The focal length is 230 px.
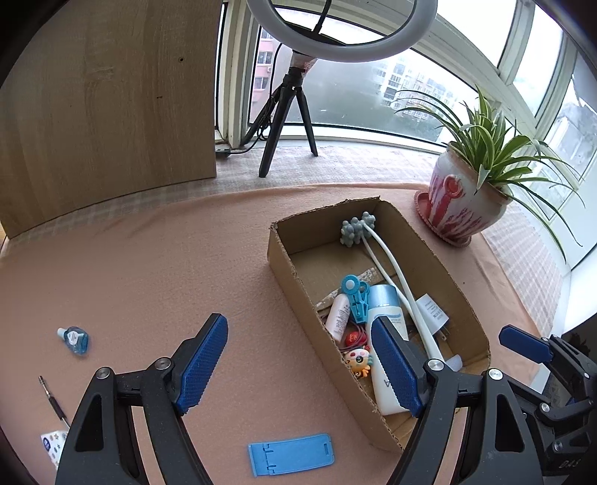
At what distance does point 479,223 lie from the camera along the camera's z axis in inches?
11.47

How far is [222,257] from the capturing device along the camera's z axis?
0.265m

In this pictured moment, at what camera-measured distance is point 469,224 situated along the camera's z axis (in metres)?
0.303

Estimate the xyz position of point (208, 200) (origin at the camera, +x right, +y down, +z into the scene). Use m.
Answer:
(-0.132, -0.077, 0.306)

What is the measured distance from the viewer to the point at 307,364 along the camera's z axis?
21.1 centimetres

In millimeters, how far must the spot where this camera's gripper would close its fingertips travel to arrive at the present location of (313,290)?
126

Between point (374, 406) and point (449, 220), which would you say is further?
point (449, 220)

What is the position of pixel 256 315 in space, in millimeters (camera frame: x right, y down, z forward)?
(-45, 65, 232)

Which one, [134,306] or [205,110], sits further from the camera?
[205,110]

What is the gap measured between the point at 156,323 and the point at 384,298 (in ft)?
0.813

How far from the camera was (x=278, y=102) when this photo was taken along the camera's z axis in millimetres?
309

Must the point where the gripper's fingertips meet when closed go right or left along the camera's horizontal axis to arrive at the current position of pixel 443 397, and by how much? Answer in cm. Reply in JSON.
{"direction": "right", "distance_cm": 4.6}

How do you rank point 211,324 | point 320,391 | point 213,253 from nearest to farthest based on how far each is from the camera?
point 211,324, point 320,391, point 213,253

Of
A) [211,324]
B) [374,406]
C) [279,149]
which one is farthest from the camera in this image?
[279,149]

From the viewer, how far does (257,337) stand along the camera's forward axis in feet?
0.717

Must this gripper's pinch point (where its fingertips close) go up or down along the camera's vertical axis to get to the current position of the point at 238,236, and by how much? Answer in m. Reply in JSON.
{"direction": "up", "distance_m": 0.057}

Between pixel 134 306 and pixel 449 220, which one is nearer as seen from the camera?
pixel 134 306

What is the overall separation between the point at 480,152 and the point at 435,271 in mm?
222

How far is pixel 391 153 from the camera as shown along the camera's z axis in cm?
54.4

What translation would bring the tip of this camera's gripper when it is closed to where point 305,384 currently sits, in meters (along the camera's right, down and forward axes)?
(0.006, 0.092, 0.068)

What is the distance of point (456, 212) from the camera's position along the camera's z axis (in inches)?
12.05

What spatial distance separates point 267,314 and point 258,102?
420mm

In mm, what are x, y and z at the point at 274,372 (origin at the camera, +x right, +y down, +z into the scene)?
(-25, 114, 201)

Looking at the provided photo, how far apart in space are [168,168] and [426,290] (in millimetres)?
419

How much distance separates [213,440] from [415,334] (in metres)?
0.248

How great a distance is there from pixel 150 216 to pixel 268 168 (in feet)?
0.680

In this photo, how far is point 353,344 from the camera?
20.6 centimetres
